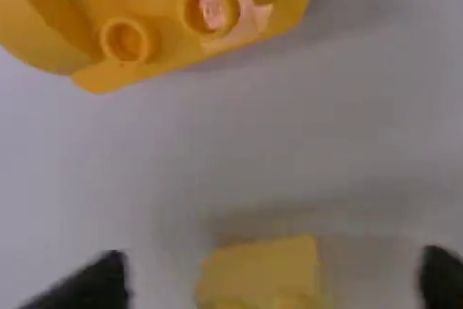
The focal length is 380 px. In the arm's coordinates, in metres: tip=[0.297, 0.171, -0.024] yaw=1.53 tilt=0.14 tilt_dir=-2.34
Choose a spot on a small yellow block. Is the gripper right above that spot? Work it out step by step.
Small yellow block: at (261, 294)
Spot straight below the gripper: (275, 269)
Error right in the picture ≈ -0.003 m
Error up in the picture ≈ -0.002 m
Picture right, in the arm's axes = (cos(yaw), sin(yaw)) = (cos(1.53), sin(1.53)) = (0.041, 0.999)
Picture up, in the arm's axes = (-sin(yaw), cos(yaw)) = (-0.999, 0.041)
Move = error right × picture right + error up × picture up = -0.003 × (0.041, 0.999) + (-0.002) × (-0.999, 0.041) = (0.002, -0.003) m
New position = tip + move = (0.297, 0.171) + (0.002, -0.003) = (0.299, 0.168) m
Length of the move = √(0.002² + (-0.003)²) = 0.004 m
Lined up (within 0.02 m)? 0.004 < 0.02, so yes
